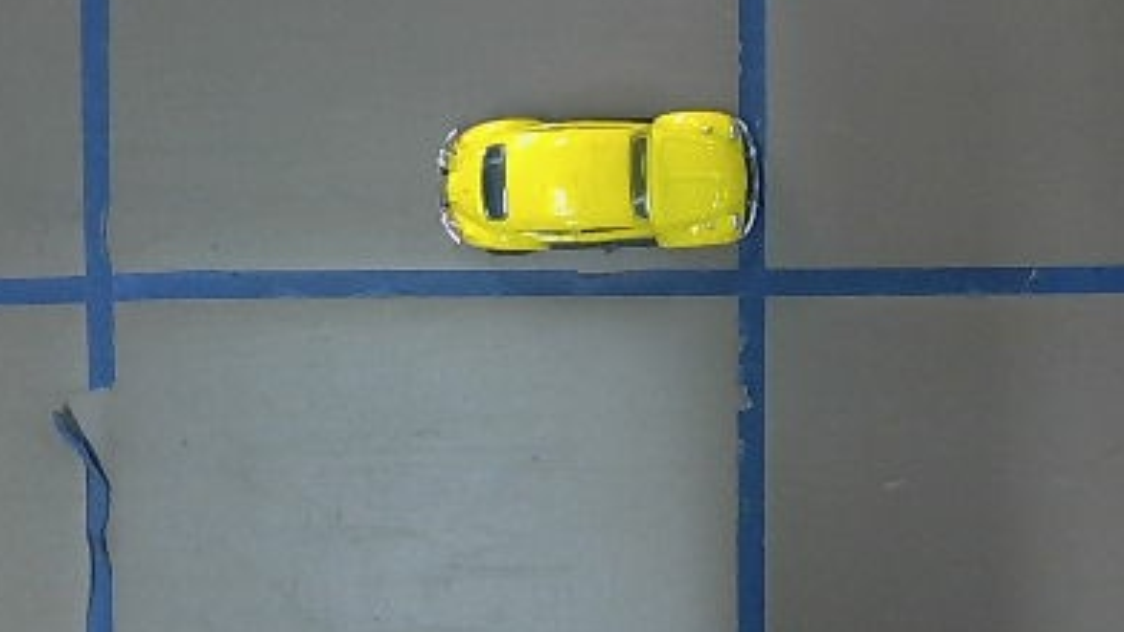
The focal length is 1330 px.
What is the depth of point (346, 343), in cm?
48.9
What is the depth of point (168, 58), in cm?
48.9
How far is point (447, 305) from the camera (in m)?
0.488
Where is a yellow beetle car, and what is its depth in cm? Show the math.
Pixel: (524, 182)
Endpoints: (441, 187), (758, 177)
Span in the image = sqrt((758 - 441)**2 + (187 - 177)**2) = 317 px
Real span ~ 11.1 cm
Distance = focal length * real span / span in the image = 1330 * 11.1 / 317 = 46.6 cm
